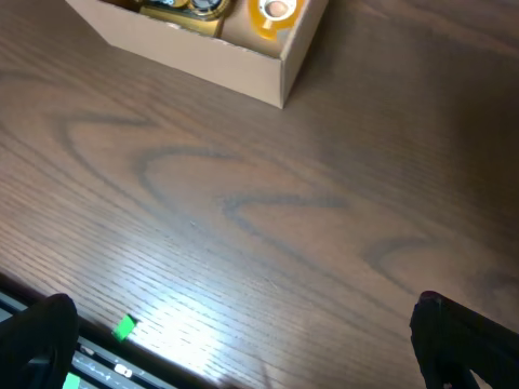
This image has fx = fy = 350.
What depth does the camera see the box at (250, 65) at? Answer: 25.2 centimetres
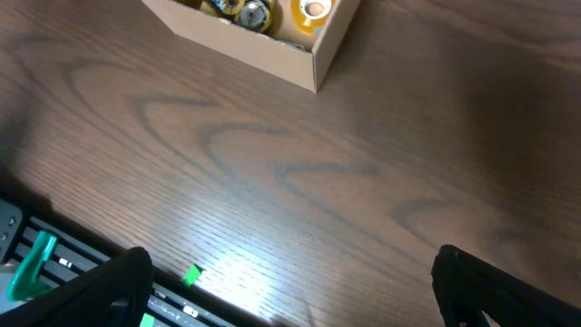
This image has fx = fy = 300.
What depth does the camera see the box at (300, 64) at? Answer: 26.9 centimetres
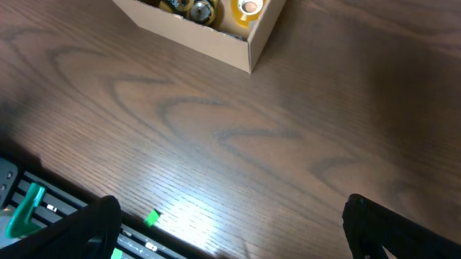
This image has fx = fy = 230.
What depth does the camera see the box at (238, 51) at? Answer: 26.9 centimetres
